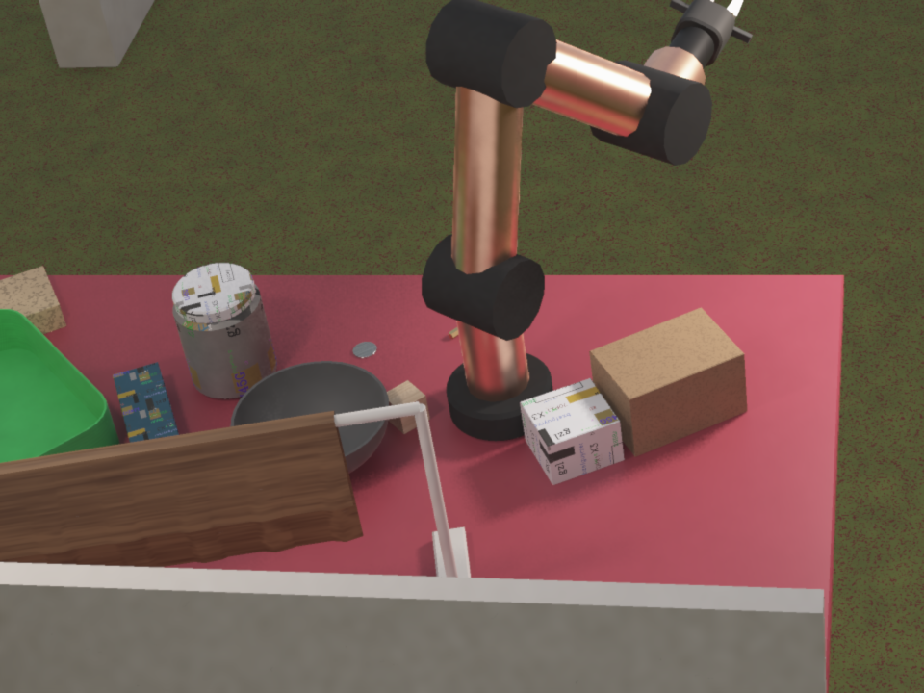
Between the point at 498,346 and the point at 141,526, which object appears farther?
the point at 498,346

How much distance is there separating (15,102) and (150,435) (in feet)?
7.415

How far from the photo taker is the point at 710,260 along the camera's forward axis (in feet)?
10.944

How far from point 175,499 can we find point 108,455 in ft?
0.229

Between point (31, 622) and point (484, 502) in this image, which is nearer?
point (31, 622)

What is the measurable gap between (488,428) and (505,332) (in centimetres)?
11.6

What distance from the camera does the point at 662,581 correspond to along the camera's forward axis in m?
1.749

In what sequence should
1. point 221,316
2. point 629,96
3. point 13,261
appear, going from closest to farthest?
point 629,96 < point 221,316 < point 13,261

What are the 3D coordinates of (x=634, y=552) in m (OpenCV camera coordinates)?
(0.155, 0.185, 1.780)

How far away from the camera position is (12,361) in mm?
2112

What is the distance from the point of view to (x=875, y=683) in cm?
259.9

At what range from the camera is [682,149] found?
1842mm

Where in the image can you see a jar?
(223,330)

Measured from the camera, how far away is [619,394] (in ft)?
6.075

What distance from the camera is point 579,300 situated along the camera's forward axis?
2069 mm

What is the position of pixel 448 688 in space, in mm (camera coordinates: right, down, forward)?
(-9, 228, 1327)

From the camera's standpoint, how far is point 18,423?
203.0 cm

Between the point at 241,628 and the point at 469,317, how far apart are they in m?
0.574
